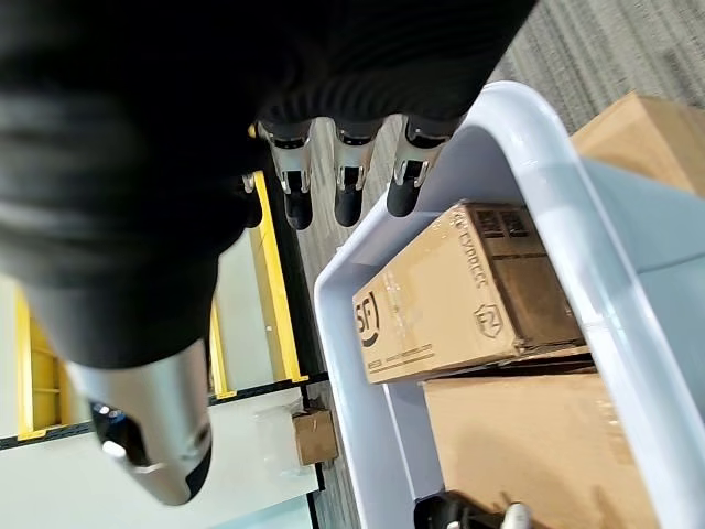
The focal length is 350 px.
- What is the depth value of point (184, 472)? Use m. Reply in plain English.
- Approximately 0.08 metres.
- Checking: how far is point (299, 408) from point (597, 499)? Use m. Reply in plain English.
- It's about 1.31 metres.
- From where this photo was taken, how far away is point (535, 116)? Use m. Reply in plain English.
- Around 0.18 metres.
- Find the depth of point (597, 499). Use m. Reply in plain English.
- Point (597, 499) sits about 0.24 metres away.
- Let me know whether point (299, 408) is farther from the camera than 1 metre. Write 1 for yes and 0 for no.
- 1
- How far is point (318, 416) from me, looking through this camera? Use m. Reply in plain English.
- The camera is 1.33 metres from point (318, 416).
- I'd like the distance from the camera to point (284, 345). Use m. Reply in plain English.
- Depth: 1.39 metres.
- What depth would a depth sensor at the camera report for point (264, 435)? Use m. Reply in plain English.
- It's roughly 1.37 metres from the lens.
